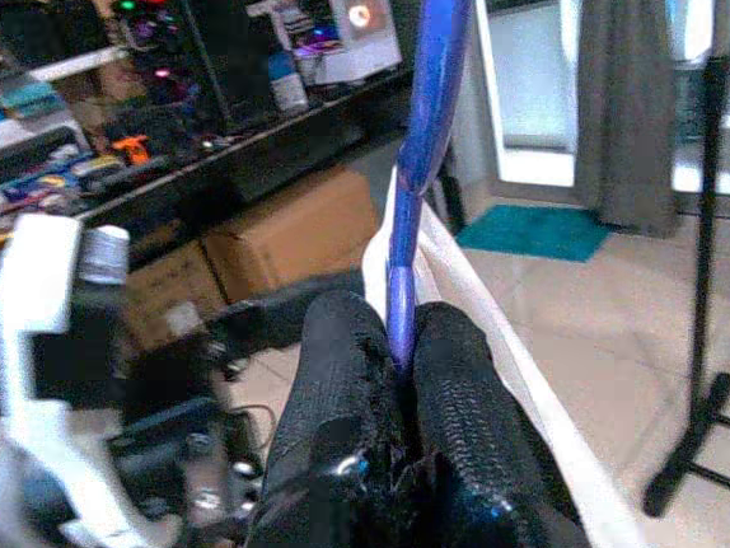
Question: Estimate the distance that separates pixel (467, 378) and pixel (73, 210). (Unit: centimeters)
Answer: Roughly 126.2 centimeters in a straight line.

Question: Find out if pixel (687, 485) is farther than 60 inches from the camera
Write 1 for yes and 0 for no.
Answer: 0

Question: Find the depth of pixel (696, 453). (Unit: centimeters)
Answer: It's about 94.6 centimeters away.

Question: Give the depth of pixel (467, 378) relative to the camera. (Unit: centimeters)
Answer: I'd say 6.7 centimeters.

